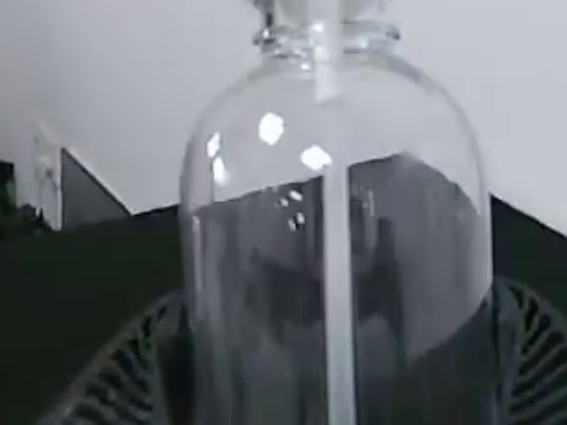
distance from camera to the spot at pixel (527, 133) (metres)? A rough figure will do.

0.56 metres, roughly.

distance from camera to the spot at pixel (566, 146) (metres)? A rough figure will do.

0.53 metres, roughly.

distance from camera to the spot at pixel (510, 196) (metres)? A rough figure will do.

0.58 metres, roughly.

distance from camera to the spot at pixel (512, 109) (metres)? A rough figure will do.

0.57 metres, roughly.

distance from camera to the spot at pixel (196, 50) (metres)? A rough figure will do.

0.92 metres, roughly.

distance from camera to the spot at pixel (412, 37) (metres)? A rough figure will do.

0.64 metres, roughly.

